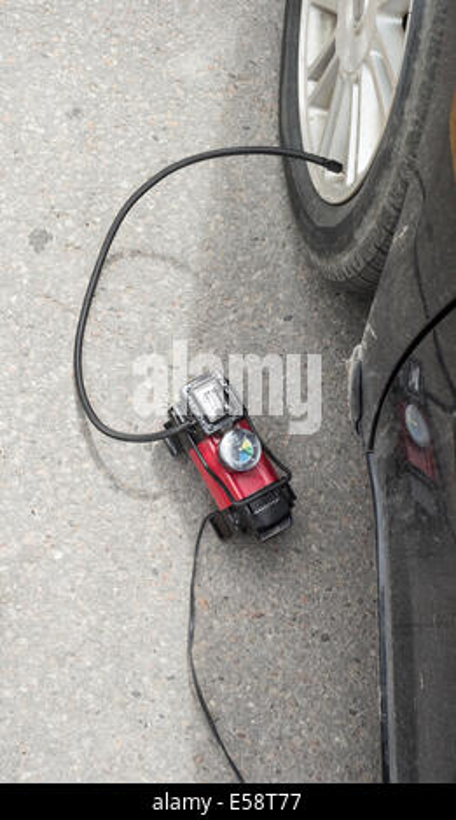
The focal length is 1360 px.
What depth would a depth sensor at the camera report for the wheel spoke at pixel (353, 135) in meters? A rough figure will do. about 1.8 m
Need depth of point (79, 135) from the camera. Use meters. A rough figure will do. about 2.0 m
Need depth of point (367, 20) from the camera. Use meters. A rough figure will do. about 1.8 m
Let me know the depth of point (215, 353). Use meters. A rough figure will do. about 2.0 m
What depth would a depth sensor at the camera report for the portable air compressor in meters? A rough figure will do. about 1.8 m
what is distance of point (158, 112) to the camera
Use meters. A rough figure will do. about 2.0 m
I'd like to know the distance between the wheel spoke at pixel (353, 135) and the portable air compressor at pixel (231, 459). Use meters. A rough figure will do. about 0.5 m
